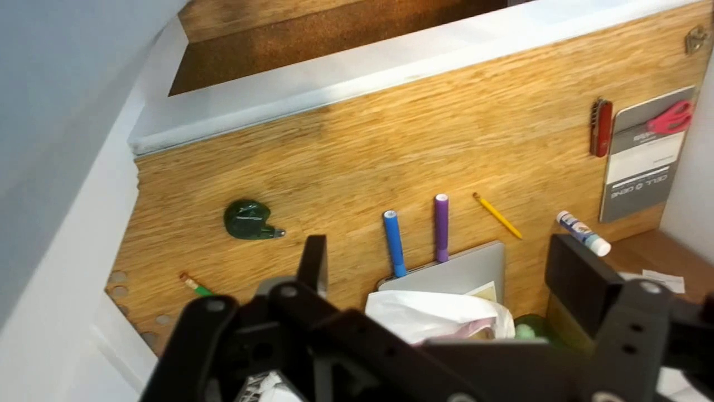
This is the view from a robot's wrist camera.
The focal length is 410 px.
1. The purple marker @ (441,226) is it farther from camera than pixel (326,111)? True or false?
True
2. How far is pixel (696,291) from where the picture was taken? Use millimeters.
Roughly 651 millimeters
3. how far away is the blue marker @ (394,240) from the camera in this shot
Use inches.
Roughly 22.9 inches
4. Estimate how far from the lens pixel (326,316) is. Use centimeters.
Roughly 9.9 centimeters
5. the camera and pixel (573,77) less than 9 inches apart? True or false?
False
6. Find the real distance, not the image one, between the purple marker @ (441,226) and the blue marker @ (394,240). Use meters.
Roughly 0.073 meters
